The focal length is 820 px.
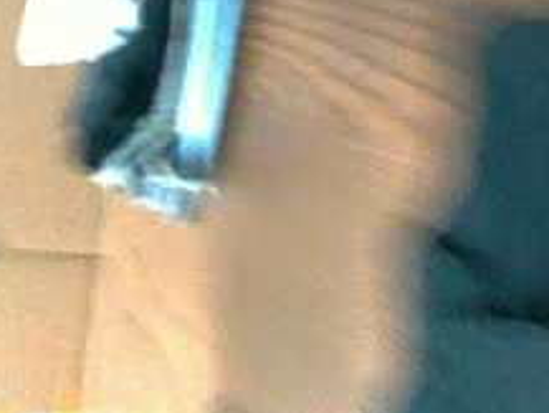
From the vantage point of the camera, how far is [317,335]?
1.432 ft

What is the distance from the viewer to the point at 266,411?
0.490 meters

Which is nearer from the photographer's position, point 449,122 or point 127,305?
point 449,122

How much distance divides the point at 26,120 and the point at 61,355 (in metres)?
0.298

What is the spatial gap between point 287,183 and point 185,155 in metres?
0.114

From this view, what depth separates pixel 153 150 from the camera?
1.930ft

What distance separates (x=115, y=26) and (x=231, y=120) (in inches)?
4.29

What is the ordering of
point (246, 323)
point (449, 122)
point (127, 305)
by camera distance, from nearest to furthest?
point (449, 122) → point (246, 323) → point (127, 305)

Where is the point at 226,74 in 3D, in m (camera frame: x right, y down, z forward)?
(-0.032, -0.090, 0.568)

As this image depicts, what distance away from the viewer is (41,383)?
105.2 centimetres

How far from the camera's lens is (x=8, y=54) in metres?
0.946

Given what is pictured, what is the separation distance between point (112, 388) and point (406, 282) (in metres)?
0.604

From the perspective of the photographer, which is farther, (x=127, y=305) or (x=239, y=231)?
(x=127, y=305)

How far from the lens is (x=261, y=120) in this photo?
21.78 inches

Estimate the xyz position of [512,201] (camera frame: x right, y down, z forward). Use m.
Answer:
(0.072, -0.002, 0.241)

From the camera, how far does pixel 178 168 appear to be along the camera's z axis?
587 millimetres

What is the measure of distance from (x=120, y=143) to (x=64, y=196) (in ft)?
1.397

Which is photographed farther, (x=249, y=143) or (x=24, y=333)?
(x=24, y=333)

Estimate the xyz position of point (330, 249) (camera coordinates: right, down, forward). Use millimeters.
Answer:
(30, 22, 431)

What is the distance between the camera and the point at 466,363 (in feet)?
0.802

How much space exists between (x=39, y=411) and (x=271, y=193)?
67.0 centimetres

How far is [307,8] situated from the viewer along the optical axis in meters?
0.494

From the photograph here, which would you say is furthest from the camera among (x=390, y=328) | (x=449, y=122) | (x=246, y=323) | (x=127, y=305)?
(x=127, y=305)
